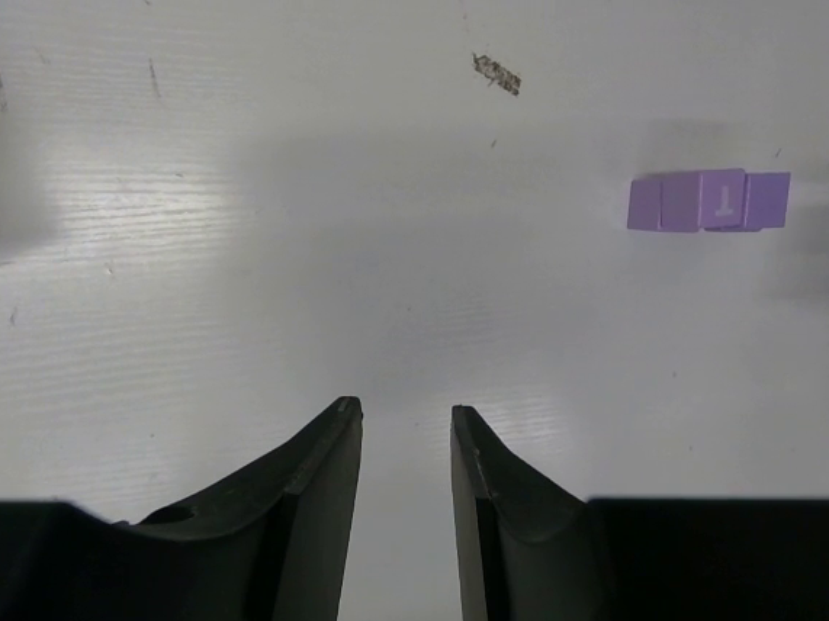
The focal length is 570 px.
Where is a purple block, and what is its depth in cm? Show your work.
Location: (646, 190)
Opposite edges: (643, 230), (645, 179)
Apparent span = sqrt((645 - 643)^2 + (230 - 179)^2) = 51 px
Real span ≈ 3.0 cm
Depth = focal length * real span / apparent span = 570 * 3.0 / 51 = 33.5 cm
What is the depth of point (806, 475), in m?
0.457
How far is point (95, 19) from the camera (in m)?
0.254
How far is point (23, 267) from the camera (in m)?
0.269
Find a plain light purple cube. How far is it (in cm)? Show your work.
Location: (704, 198)
Opposite edges: (701, 172), (705, 228)
Apparent span = sqrt((705 - 701)^2 + (228 - 172)^2) = 56 px
Real span ≈ 2.9 cm
Depth = focal length * real span / apparent span = 570 * 2.9 / 56 = 29.5 cm
